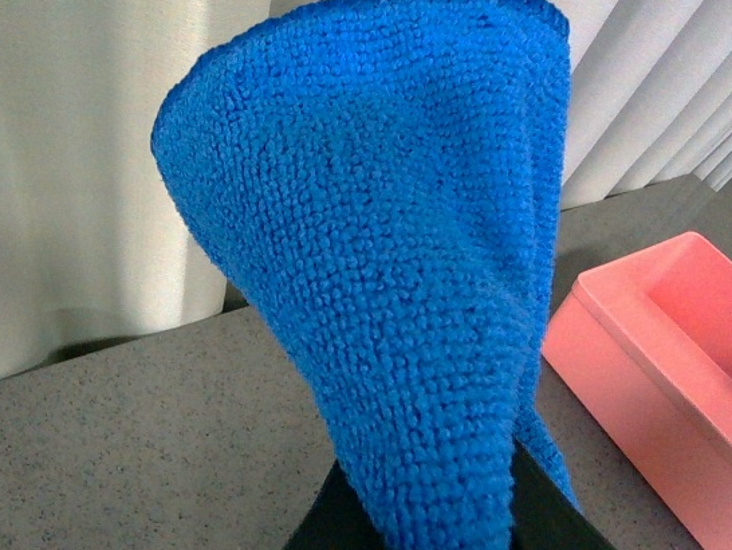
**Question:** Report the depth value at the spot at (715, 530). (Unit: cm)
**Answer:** Approx. 46.0 centimetres.

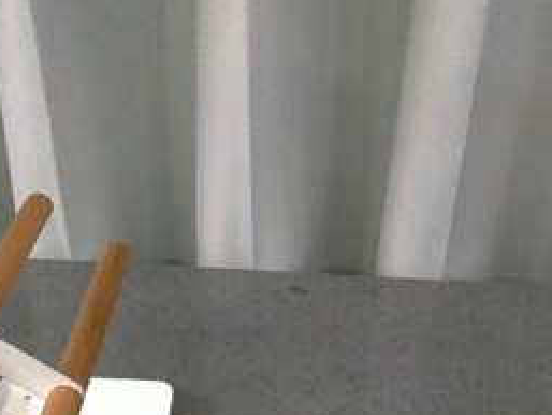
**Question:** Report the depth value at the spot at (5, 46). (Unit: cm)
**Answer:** Approx. 59.4 centimetres.

